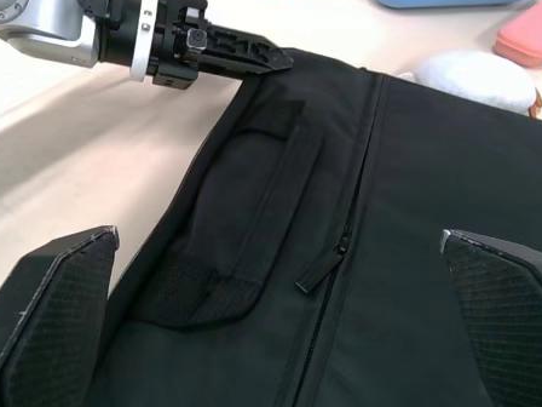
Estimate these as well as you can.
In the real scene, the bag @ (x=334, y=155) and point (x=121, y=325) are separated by 17.6 cm, point to point.
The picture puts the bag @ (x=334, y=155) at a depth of 32.7 cm.
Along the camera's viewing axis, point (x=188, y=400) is 22.1 cm out.
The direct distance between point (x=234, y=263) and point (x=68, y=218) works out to 12.4 cm.
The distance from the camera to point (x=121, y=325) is 24.1 cm.
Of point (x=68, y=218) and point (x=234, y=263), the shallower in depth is point (x=234, y=263).
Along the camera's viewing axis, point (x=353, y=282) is 26.1 cm out.
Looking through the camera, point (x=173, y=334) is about 23.8 cm away.
